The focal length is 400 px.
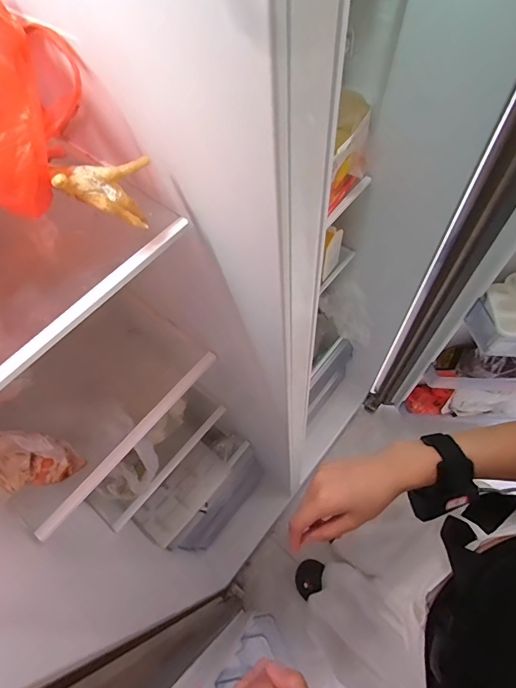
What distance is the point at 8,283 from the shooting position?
0.263 meters

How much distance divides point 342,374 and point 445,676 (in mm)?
1022

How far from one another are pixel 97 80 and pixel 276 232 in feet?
0.469

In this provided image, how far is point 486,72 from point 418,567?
0.815 meters

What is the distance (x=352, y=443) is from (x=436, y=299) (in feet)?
2.120

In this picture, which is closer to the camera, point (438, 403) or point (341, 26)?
point (341, 26)

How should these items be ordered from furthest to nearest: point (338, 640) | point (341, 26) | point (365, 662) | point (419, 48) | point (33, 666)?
point (419, 48) > point (338, 640) > point (365, 662) > point (33, 666) > point (341, 26)

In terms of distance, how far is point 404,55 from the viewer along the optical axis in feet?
2.986

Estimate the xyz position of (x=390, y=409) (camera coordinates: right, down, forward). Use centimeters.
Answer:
(47.3, 23.5, 142.2)

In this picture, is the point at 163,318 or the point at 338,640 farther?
the point at 338,640

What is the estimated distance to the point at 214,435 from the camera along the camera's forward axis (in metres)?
0.995

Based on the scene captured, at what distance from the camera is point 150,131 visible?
245 millimetres

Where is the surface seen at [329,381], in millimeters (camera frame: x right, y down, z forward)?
(242, 127, 1352)

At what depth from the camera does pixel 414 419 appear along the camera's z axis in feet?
4.457

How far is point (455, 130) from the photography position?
0.881m

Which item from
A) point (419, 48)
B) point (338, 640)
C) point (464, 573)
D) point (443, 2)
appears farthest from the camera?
point (419, 48)

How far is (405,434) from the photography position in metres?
1.432

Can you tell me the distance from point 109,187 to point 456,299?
102.1 cm

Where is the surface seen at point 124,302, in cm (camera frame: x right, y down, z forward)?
(-18.6, -5.8, 55.5)

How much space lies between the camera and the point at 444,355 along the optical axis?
3.520 ft

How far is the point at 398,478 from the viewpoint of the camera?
403 mm

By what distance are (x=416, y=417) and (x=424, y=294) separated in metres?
0.480

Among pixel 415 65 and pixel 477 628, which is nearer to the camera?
pixel 477 628
